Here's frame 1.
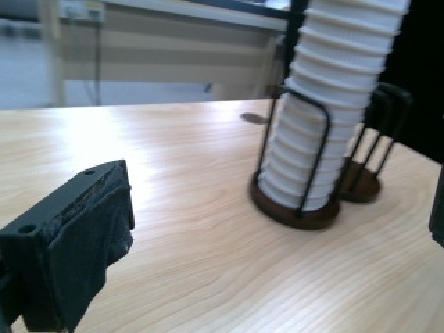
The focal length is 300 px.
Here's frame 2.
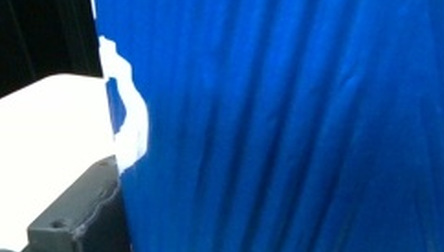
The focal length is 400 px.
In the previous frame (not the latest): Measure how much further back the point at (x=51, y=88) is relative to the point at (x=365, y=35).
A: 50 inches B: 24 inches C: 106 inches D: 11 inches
A
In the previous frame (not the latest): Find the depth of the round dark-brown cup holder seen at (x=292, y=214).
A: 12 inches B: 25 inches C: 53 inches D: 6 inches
A
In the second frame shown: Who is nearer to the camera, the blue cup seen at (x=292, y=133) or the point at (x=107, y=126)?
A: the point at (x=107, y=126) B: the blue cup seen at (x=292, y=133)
B
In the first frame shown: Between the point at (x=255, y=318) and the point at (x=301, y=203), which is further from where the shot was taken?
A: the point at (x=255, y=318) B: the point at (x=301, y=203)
B
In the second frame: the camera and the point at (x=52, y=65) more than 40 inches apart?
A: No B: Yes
B
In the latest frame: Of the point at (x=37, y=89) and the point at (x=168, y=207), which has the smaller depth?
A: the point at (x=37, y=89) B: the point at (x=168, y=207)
B
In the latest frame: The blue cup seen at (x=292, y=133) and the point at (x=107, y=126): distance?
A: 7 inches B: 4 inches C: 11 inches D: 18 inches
D
